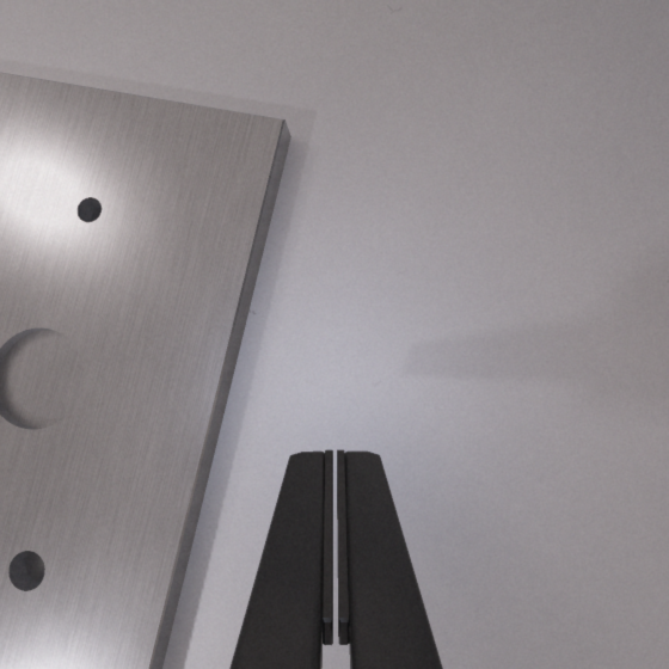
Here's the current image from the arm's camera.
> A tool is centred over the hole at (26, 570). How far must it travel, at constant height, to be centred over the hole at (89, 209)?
10.0 cm
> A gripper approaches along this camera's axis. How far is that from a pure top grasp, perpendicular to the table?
9°
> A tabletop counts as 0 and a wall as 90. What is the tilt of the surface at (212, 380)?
1°
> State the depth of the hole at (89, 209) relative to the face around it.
0.8 cm
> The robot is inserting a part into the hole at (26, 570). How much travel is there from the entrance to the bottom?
0.7 cm
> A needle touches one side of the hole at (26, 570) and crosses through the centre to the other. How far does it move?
1.0 cm
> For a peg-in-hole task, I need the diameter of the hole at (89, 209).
0.8 cm
